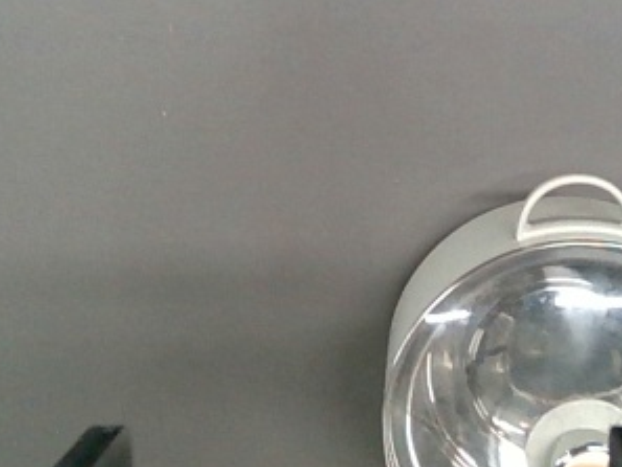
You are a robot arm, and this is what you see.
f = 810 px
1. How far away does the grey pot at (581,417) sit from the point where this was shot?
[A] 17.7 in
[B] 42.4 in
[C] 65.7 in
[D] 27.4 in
A
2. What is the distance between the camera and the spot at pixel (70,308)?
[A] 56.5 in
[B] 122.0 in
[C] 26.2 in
C
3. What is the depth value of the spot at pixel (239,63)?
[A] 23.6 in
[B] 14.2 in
A
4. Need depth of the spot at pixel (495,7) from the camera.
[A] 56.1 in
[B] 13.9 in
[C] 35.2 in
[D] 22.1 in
D
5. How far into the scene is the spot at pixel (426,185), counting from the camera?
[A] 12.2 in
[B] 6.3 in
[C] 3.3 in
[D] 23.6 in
D
